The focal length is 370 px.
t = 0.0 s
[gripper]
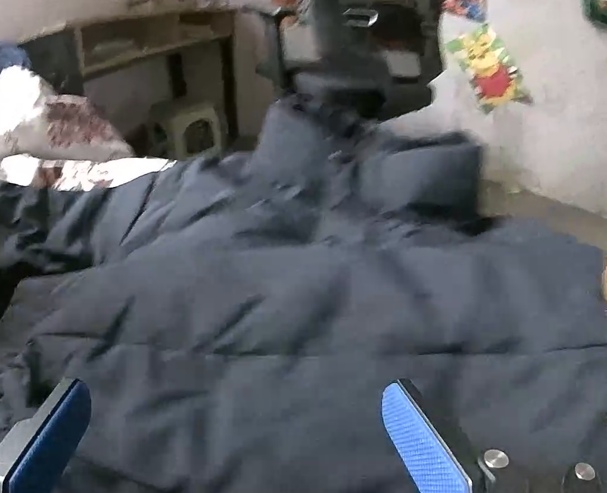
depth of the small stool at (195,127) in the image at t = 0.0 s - 56 in.
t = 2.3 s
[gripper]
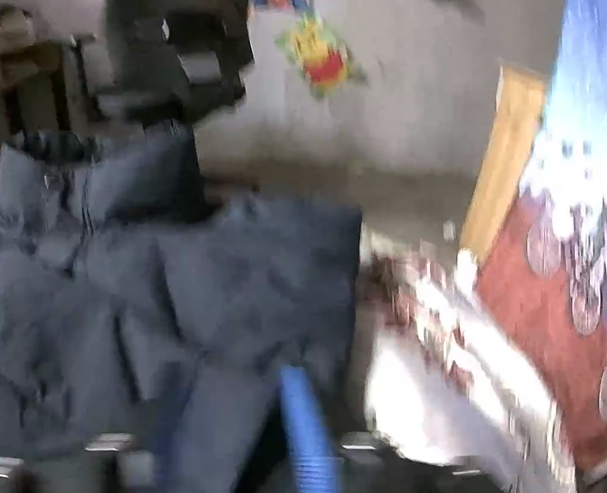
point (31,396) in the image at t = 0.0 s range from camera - 6 in.
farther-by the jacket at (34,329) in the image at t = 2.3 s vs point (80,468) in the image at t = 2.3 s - 4 in.
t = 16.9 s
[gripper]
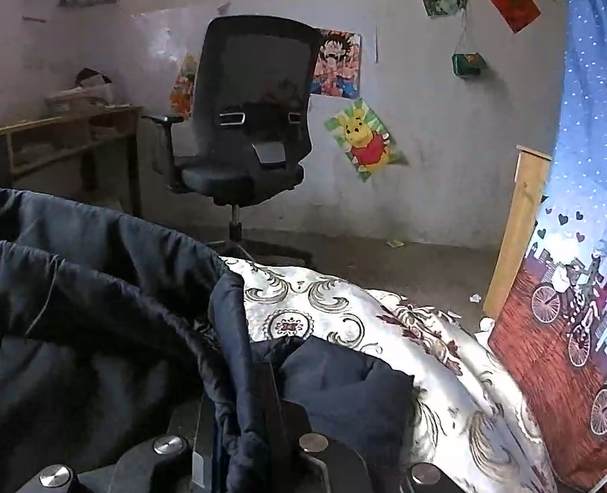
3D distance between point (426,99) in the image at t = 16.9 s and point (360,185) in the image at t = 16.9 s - 24 in.
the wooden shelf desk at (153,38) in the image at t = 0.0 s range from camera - 38 in.
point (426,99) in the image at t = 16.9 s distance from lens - 70 in.
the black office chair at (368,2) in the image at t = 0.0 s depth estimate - 29 in.
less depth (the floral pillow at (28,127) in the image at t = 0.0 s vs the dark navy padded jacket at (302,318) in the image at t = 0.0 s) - The dark navy padded jacket.
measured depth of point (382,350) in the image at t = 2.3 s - 10 in.
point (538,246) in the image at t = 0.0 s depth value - 11 in.
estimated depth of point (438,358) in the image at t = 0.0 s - 8 in.
